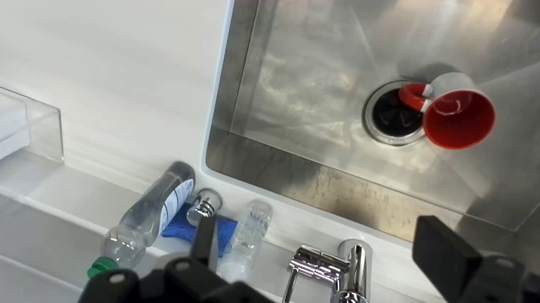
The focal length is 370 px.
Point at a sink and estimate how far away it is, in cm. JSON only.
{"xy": [320, 100], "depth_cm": 65.7}
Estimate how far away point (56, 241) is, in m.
0.550
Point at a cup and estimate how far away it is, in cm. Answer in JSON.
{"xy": [458, 120], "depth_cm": 56.5}
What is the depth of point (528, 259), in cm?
62.3
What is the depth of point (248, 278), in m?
0.509
